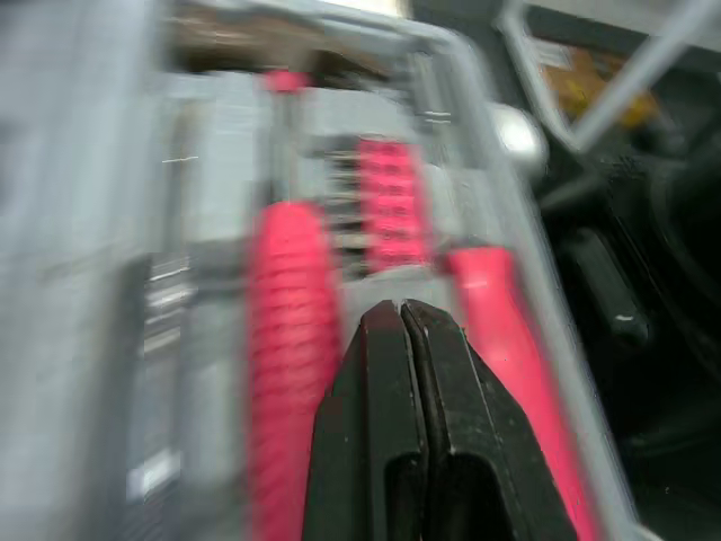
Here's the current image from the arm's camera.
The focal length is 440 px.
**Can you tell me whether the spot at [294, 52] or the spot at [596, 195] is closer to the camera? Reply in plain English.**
The nearer to the camera, of the spot at [294, 52] and the spot at [596, 195], is the spot at [294, 52].

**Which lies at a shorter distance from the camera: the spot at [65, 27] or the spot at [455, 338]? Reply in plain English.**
Between the spot at [65, 27] and the spot at [455, 338], the one closer to the camera is the spot at [455, 338].

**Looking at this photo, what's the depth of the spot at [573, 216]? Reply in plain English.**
The estimated depth of the spot at [573, 216] from the camera is 0.238 meters.

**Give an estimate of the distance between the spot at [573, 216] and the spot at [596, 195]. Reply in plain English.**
The 3D distance between the spot at [573, 216] and the spot at [596, 195] comes to 0.016 meters.

